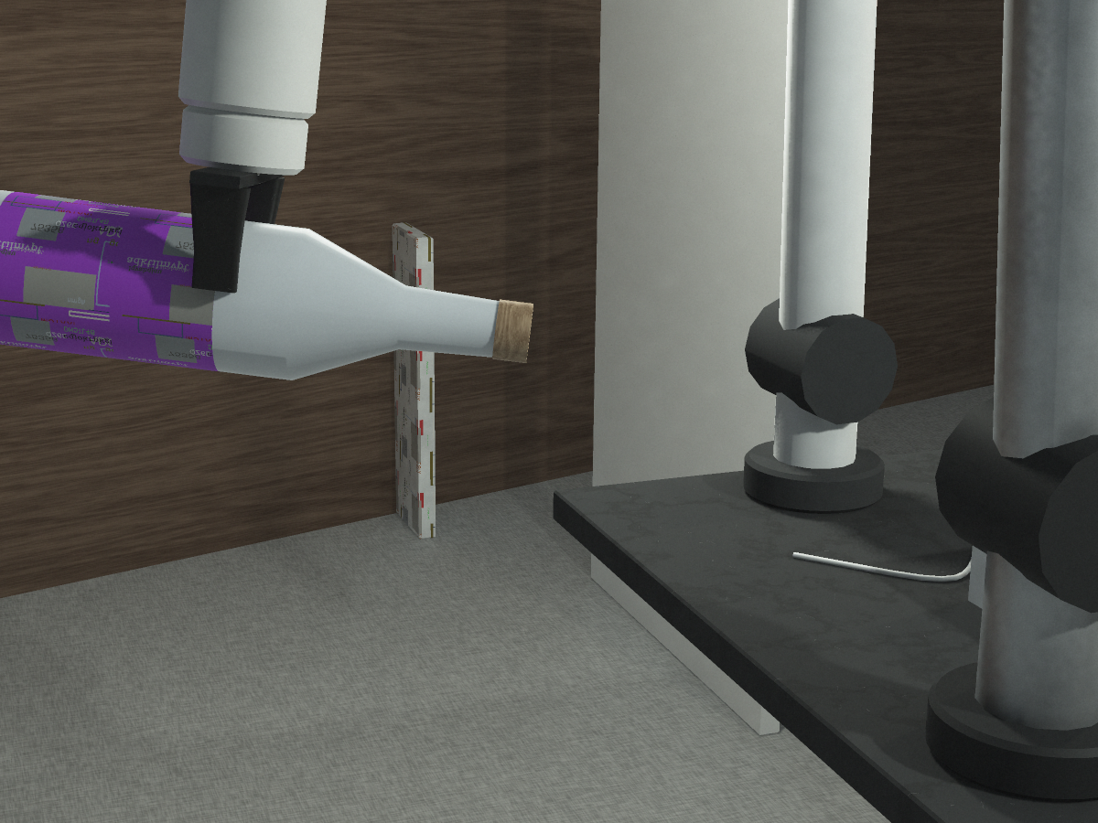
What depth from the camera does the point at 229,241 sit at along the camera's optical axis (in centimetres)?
80.2

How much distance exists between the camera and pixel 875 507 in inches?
61.29

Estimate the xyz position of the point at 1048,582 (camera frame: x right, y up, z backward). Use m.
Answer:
(0.288, -0.099, -0.992)

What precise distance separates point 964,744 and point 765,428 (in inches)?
77.38

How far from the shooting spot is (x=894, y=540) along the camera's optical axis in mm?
1470

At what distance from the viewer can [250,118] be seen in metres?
0.812

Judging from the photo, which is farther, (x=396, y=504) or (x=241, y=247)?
(x=396, y=504)

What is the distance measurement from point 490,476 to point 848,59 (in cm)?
306.8

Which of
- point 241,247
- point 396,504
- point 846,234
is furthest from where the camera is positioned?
point 396,504

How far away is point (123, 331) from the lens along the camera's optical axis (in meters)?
0.827

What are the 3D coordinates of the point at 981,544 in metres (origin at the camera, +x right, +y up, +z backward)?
(0.267, -0.082, -1.062)

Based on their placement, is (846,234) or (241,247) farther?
(846,234)

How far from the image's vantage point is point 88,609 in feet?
12.070

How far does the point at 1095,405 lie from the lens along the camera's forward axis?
98.9 cm

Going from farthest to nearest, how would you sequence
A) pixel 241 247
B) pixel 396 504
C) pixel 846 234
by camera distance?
pixel 396 504 > pixel 846 234 > pixel 241 247

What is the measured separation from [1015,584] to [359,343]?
1.451 ft

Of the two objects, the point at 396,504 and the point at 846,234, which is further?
the point at 396,504

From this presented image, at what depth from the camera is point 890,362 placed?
1.526m

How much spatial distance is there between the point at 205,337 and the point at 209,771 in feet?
7.517

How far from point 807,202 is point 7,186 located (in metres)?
2.467

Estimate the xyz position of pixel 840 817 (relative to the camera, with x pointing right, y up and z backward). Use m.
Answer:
(0.482, -0.671, -2.847)

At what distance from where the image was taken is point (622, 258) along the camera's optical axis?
3548mm

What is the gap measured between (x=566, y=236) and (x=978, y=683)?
11.193 feet
